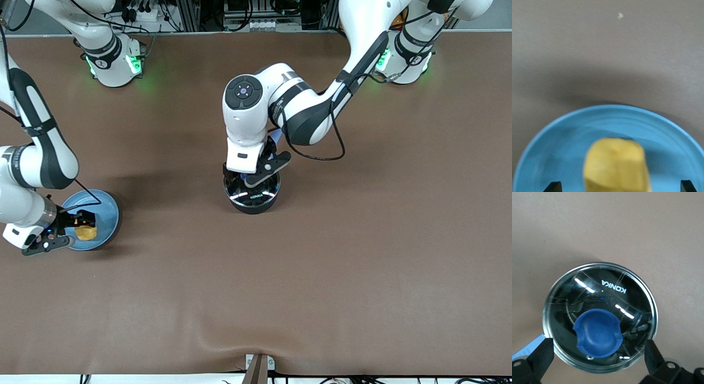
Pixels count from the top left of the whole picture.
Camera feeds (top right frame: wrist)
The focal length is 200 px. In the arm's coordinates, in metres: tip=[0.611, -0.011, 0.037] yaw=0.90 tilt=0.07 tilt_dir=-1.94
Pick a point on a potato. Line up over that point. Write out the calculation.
Potato: pixel (618, 187)
Where the gripper would land: (621, 186)
Offset right in the picture: about -0.002 m
Offset up in the picture: about 0.002 m
Picture right, in the arm's axes = (cos(yaw), sin(yaw)) = (cos(0.90), sin(0.90)) = (0.622, 0.783)
Picture up, in the arm's axes = (-sin(yaw), cos(yaw)) = (-0.783, 0.622)
Move = offset right * picture right + offset up * picture up = -0.002 * (0.622, 0.783) + 0.002 * (-0.783, 0.622) = (-0.003, 0.000) m
New position = tip + move = (0.611, -0.011) + (-0.003, 0.000) = (0.608, -0.011) m
Length of the move = sqrt((-0.003)^2 + 0.000^2) = 0.003 m
Already lined up (within 0.02 m)? 0.003 < 0.02, so yes
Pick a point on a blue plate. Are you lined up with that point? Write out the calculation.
Blue plate: pixel (675, 144)
Where the gripper would land: (621, 186)
Offset right in the picture: about 0.046 m
Offset up in the picture: about 0.027 m
Picture right, in the arm's axes = (cos(yaw), sin(yaw)) = (cos(0.90), sin(0.90)) = (0.622, 0.783)
Picture up, in the arm's axes = (-sin(yaw), cos(yaw)) = (-0.783, 0.622)
Move = offset right * picture right + offset up * picture up = 0.046 * (0.622, 0.783) + 0.027 * (-0.783, 0.622) = (0.007, 0.053) m
New position = tip + move = (0.611, -0.011) + (0.007, 0.053) = (0.618, 0.042) m
Length of the move = sqrt(0.007^2 + 0.053^2) = 0.053 m
Lined up (within 0.02 m)? 0.053 >= 0.02, so no
